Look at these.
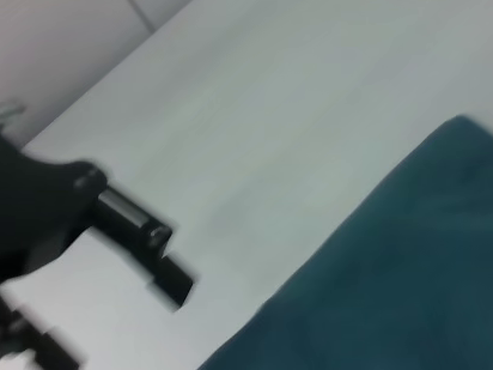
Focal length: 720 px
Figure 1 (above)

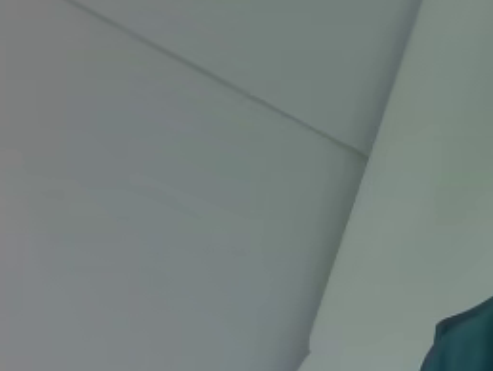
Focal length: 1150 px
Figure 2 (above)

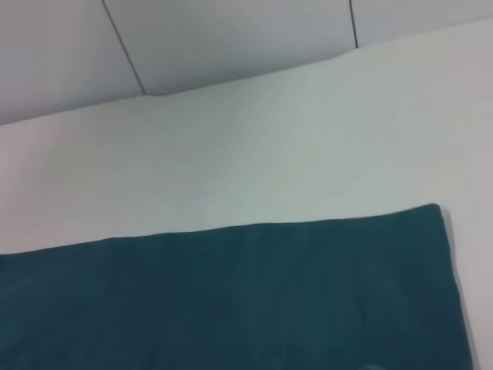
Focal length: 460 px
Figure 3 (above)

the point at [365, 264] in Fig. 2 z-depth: 97.8 centimeters.
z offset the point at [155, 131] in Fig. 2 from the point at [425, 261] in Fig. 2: 27.0 centimeters.
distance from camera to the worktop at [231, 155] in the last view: 63.5 centimeters.
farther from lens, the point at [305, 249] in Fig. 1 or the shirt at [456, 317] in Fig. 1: The point at [305, 249] in Fig. 1.
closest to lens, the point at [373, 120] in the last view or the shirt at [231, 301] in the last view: The shirt at [231, 301] in the last view.
